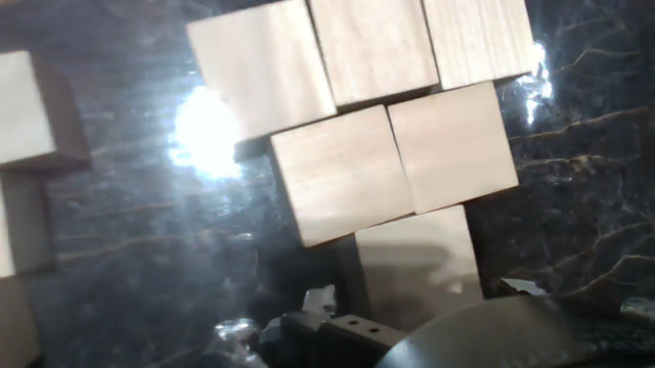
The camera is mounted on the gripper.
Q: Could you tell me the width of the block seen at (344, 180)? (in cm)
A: roughly 5.9 centimeters
